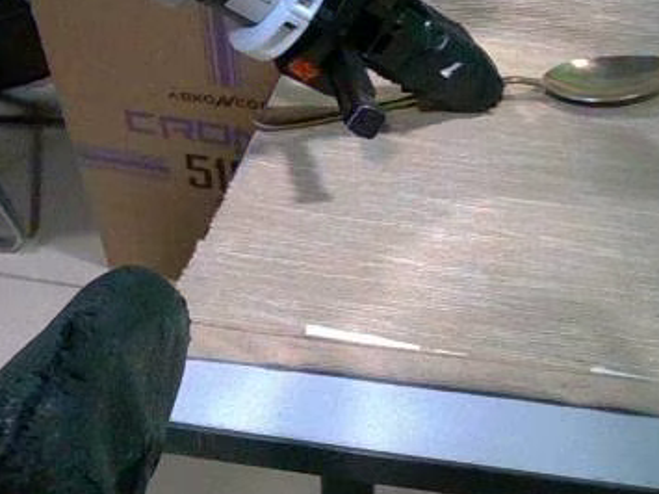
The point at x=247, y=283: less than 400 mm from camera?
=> Yes
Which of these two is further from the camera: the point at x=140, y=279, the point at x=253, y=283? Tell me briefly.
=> The point at x=253, y=283 is further.
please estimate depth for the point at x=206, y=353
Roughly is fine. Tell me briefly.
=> Maybe 223 mm.
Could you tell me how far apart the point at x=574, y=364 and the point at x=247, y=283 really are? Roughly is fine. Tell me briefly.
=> About 105 mm, straight-line.
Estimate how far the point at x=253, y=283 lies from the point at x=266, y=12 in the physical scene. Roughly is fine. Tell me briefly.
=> Somewhere around 90 mm.
